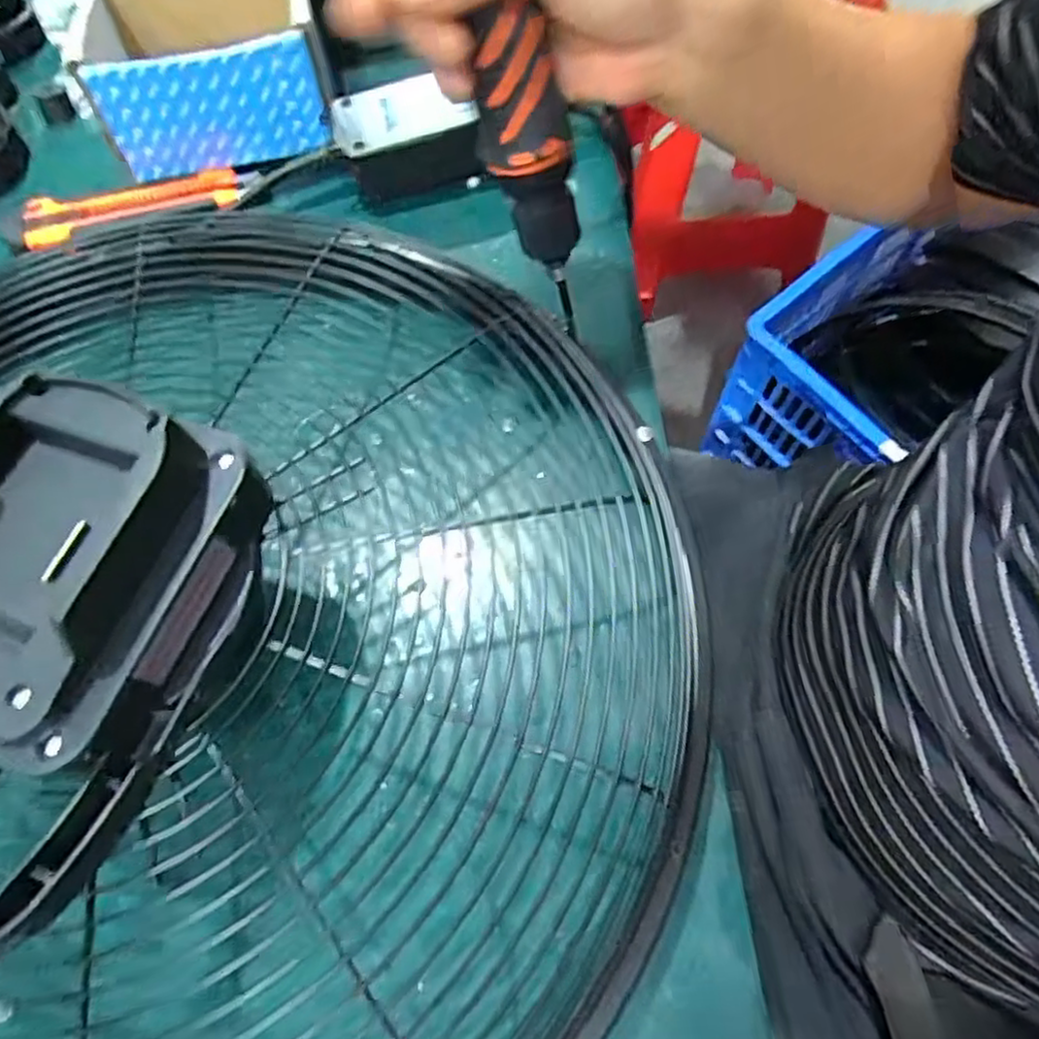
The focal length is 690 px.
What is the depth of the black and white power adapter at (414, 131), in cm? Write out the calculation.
Endpoints: (341, 153), (476, 113)
True size ≈ 8.6 cm
Apparent size = √((476 - 341)² + (153 - 113)²) = 141 px
Depth = focal length · true size / apparent size = 690 · 8.6 / 141 = 42.1 cm
